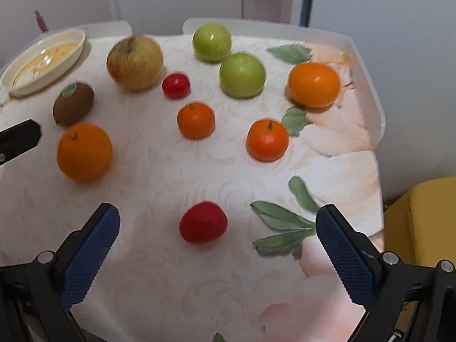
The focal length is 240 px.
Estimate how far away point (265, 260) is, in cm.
15.5
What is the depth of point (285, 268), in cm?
14.9
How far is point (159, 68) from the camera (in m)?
0.27
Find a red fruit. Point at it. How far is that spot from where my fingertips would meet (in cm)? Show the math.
Where the fingertips would meet: at (217, 204), depth ≈ 12.9 cm
Red fruit: at (203, 221), depth ≈ 15.4 cm
Ahead = object depth - fingertip depth = 15.4 - 12.9 = 2.5 cm
Right of the fingertips ≈ -1.0 cm
Down from the fingertips ≈ 1.9 cm
Straight-line distance = √(ahead² + right² + down²) = √(2.5² + (-1.0)² + 1.9²) = 3.3 cm
